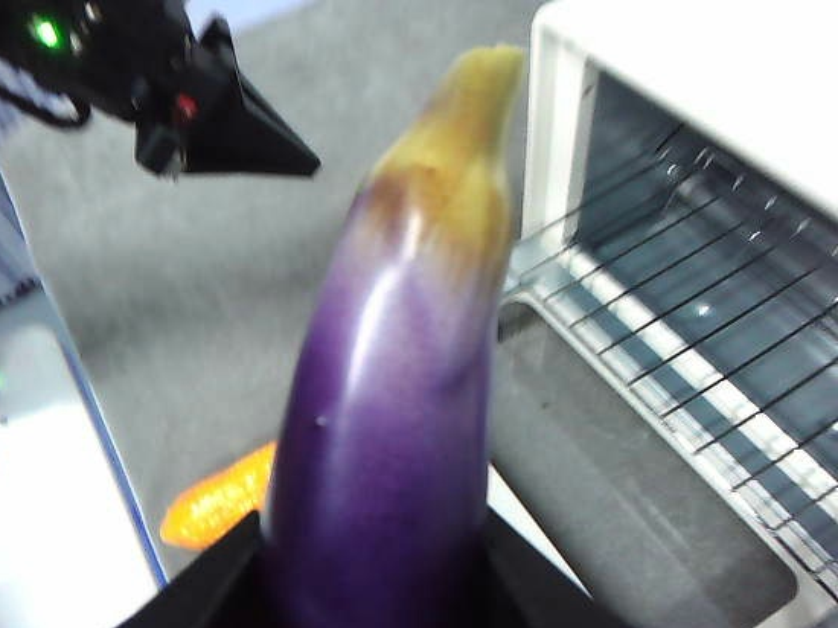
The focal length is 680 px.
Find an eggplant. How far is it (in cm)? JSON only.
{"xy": [389, 442], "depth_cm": 8.6}
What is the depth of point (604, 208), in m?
0.429
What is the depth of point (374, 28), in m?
0.716
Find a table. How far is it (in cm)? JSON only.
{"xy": [215, 291], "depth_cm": 53.8}
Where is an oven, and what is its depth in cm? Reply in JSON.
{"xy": [716, 92], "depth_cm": 28.1}
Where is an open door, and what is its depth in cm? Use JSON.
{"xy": [625, 505], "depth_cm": 39.8}
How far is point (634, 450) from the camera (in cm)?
41.6
